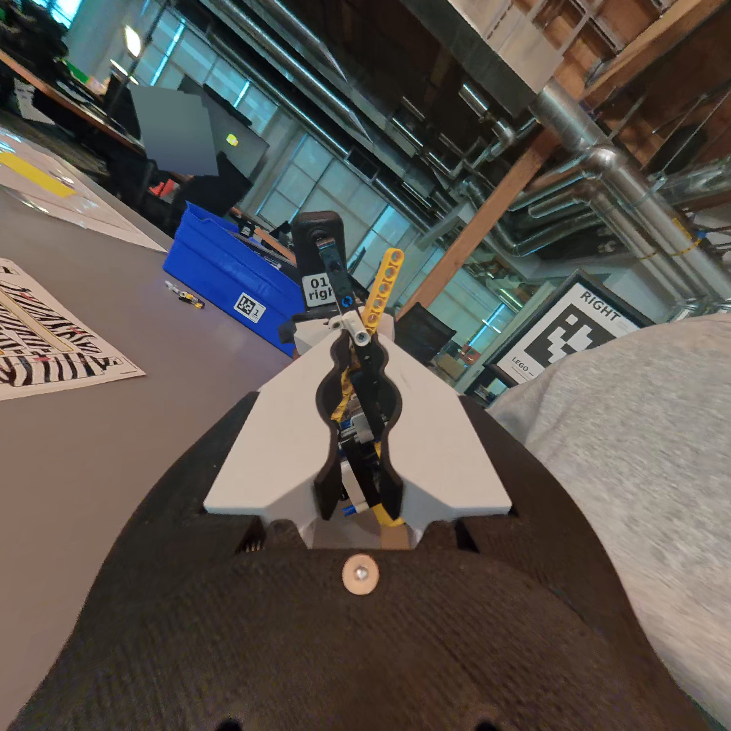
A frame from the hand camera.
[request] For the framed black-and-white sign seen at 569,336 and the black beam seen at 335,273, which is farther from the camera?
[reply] framed black-and-white sign
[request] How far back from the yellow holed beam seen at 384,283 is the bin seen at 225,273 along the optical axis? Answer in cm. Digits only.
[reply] 30.0
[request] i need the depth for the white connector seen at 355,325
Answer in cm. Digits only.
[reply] 14.2
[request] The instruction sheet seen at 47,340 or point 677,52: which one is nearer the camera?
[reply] instruction sheet seen at 47,340
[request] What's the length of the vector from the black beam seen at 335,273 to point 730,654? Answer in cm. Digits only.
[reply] 27.1
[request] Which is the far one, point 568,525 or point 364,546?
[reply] point 364,546
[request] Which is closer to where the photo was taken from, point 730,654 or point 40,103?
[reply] point 730,654
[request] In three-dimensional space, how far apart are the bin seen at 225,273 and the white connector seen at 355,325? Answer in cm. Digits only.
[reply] 38.9
